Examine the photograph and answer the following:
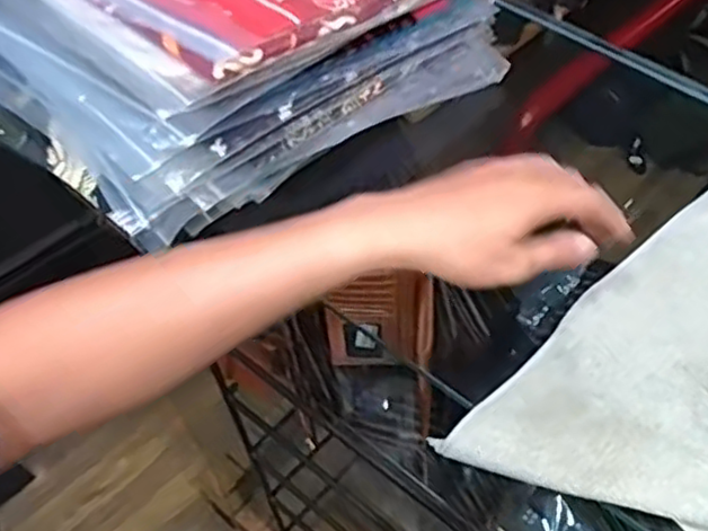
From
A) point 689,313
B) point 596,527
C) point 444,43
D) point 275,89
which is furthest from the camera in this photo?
point 596,527

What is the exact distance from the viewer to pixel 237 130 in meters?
0.55

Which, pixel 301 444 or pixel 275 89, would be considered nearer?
pixel 275 89

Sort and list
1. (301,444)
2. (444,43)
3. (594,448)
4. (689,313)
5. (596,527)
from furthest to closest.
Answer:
(301,444) > (596,527) > (444,43) > (689,313) > (594,448)

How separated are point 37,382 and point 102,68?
209mm

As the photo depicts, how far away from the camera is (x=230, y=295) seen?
0.42 meters

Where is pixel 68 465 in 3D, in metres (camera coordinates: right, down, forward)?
(-0.637, 0.456, 1.755)

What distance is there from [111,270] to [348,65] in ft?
0.87

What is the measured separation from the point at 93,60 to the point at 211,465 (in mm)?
1286

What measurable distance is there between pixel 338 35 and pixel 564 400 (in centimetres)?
31.5

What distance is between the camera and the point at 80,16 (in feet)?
1.77

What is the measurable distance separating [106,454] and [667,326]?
157.2 cm

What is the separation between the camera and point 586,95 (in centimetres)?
227.0

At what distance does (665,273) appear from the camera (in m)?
0.52

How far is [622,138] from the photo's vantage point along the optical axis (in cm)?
227.5

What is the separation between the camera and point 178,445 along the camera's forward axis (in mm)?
1736

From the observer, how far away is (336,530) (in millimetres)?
1452

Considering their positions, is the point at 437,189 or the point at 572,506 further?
the point at 572,506

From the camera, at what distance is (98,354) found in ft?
1.34

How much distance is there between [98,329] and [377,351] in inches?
17.06

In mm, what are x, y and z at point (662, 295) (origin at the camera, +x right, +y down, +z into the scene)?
(217, 21, 502)

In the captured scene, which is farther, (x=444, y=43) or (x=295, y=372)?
(x=295, y=372)

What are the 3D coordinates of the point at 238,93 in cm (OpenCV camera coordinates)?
(-7.5, -11.4, 52.7)
